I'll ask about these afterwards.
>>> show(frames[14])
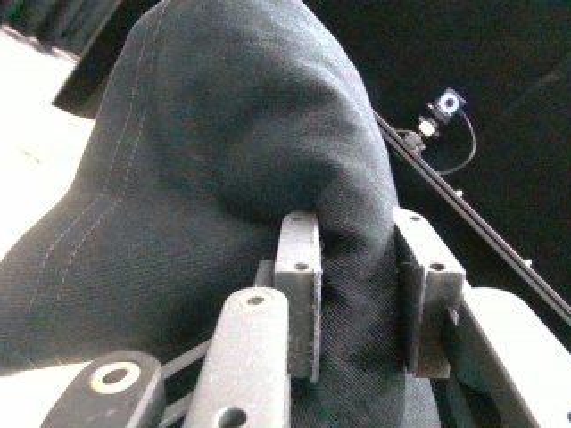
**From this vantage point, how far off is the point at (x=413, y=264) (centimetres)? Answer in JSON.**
{"answer_cm": 8.4}

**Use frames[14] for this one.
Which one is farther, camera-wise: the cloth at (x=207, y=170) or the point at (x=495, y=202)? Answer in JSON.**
{"answer": "point at (x=495, y=202)"}

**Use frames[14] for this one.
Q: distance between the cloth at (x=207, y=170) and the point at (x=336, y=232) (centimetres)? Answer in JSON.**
{"answer_cm": 5.4}

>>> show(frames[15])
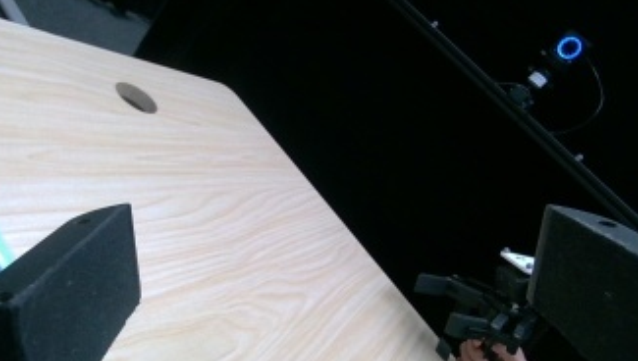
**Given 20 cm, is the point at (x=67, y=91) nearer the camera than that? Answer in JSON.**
{"answer": false}

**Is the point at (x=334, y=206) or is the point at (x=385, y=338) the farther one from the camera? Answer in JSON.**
{"answer": "point at (x=334, y=206)"}

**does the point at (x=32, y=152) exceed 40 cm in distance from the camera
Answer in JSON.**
{"answer": false}

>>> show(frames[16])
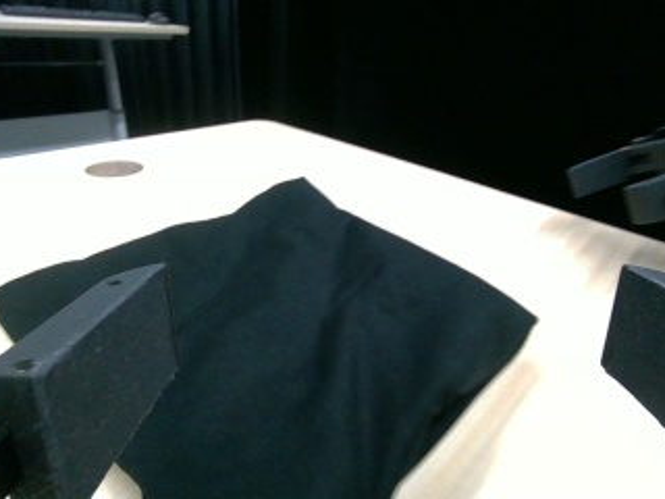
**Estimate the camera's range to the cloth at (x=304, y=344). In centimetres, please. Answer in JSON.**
{"answer_cm": 18.6}

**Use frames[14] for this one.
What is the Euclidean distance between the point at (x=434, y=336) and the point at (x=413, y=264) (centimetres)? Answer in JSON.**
{"answer_cm": 1.6}

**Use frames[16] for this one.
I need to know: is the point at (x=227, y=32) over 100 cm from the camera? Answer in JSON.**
{"answer": true}

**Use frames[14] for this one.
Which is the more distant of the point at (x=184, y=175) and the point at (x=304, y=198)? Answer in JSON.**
{"answer": "point at (x=184, y=175)"}

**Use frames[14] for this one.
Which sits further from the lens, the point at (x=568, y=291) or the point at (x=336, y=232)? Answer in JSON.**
{"answer": "point at (x=568, y=291)"}

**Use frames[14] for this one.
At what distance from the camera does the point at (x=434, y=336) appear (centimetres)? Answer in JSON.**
{"answer_cm": 8.2}

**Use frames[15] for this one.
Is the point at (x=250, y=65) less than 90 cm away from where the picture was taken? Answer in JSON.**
{"answer": false}

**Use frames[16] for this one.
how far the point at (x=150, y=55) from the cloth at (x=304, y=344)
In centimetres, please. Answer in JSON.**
{"answer_cm": 238.7}

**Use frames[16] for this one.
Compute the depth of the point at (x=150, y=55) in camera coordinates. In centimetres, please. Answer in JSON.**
{"answer_cm": 218.9}

